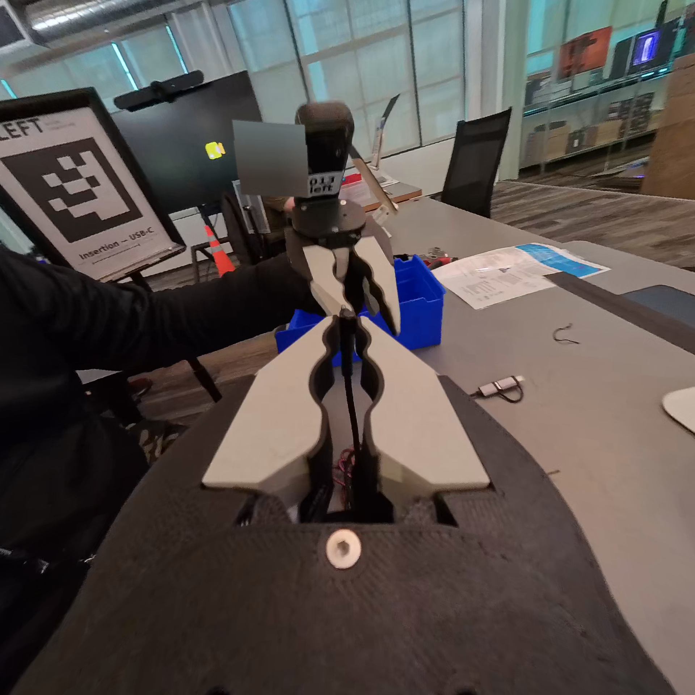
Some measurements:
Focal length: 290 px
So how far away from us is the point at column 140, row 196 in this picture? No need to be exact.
~65 centimetres

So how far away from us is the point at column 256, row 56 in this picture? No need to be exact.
~386 centimetres

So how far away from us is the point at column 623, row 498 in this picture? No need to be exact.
~26 centimetres

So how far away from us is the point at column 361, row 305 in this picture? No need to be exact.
~30 centimetres

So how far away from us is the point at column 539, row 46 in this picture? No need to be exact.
~388 centimetres

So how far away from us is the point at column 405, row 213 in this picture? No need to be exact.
~150 centimetres

